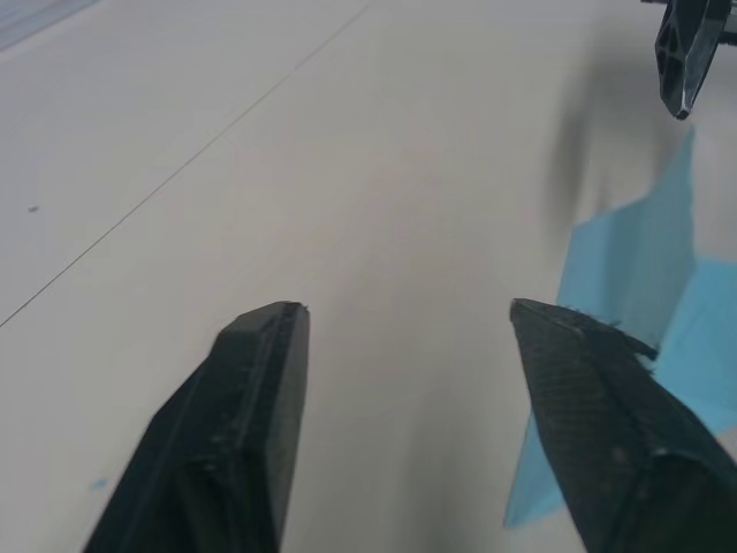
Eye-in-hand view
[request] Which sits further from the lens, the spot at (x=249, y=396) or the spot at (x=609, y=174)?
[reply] the spot at (x=609, y=174)
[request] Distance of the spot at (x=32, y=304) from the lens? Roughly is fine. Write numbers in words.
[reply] eight inches
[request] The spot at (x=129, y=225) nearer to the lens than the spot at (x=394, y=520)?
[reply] no
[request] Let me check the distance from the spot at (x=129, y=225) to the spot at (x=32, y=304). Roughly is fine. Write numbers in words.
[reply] two inches
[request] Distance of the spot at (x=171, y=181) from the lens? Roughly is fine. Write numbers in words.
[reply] ten inches
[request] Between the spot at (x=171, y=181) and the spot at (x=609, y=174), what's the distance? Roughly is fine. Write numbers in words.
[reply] ten inches
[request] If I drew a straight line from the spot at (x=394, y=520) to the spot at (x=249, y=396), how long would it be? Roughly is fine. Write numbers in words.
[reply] four inches
